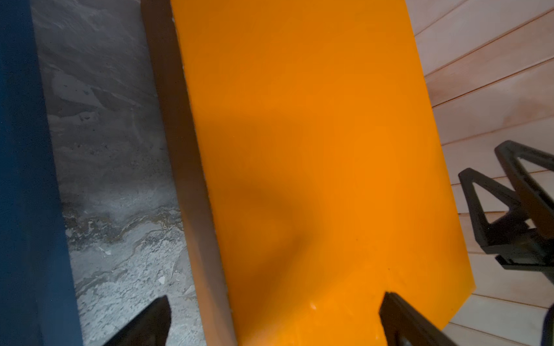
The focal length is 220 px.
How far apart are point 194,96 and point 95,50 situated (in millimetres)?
157

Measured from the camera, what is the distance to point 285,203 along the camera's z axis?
12.0 cm

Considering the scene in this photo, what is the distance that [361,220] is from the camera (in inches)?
5.86

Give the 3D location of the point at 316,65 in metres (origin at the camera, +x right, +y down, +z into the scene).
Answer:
(0.026, -0.066, 0.146)

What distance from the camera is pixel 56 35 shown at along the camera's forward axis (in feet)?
0.578

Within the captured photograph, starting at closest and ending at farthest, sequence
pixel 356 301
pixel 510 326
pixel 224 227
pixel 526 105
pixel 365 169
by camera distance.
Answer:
1. pixel 224 227
2. pixel 356 301
3. pixel 365 169
4. pixel 526 105
5. pixel 510 326

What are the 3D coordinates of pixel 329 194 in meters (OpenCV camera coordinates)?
(0.032, 0.013, 0.137)

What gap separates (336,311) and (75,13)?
292 millimetres

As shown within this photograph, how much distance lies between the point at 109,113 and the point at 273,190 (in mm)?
165

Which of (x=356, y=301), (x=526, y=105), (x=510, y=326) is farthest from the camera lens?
(x=510, y=326)

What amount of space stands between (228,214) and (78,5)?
0.736ft

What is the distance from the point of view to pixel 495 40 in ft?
1.046

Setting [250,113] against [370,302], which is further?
[370,302]

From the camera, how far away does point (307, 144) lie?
0.133 m

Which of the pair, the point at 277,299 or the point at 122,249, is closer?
the point at 277,299

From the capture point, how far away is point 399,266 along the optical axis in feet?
0.541

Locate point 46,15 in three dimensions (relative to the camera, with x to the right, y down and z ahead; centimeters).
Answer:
(-18.2, -11.7, 17.5)

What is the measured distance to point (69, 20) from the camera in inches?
7.17

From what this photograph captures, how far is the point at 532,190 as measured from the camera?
0.564ft

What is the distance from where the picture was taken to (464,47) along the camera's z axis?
1.137 ft

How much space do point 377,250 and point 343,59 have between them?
131 mm

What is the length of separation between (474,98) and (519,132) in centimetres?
7.3
